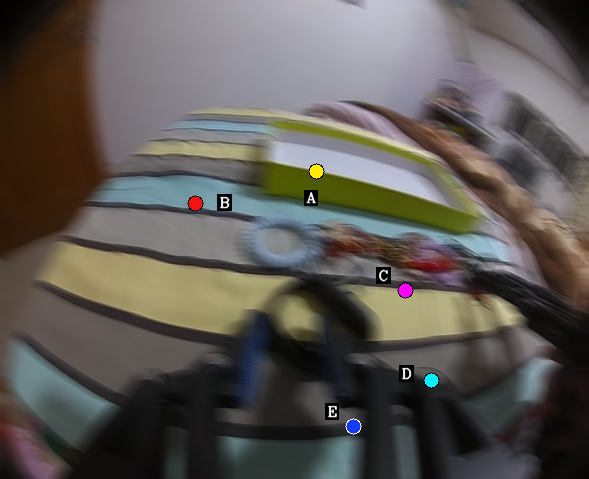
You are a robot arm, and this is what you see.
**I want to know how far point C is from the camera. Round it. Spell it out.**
Seventeen centimetres

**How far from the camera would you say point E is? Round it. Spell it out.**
Ten centimetres

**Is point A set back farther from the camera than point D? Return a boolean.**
True

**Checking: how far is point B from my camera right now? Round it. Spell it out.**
Nineteen centimetres

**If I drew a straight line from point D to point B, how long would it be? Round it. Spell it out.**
Twenty-one centimetres

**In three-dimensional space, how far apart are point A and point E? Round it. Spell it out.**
Nineteen centimetres

